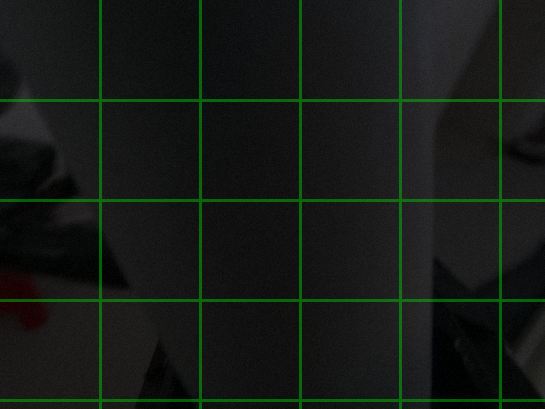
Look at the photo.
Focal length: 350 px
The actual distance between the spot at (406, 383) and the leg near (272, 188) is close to 4.4 centimetres.
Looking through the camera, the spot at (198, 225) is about 4.7 centimetres away.
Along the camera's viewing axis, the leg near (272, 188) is 4.5 centimetres out.
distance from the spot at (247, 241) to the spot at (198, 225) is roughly 0.7 centimetres
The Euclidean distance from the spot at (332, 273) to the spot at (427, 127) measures 2.7 centimetres.
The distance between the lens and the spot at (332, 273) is 5.2 centimetres.
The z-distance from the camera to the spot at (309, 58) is 4.1 centimetres.
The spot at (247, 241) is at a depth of 4.8 centimetres.
